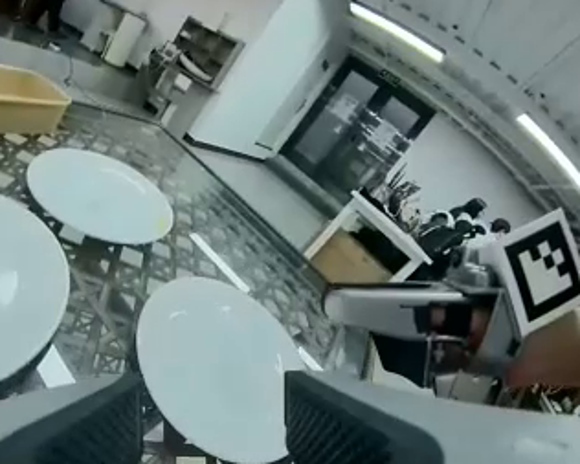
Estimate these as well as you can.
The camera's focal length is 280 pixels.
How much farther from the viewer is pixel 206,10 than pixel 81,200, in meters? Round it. 2.5 meters
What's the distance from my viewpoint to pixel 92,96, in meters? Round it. 2.3 meters
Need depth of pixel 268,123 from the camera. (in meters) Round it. 4.3 meters
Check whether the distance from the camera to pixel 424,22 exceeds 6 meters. no
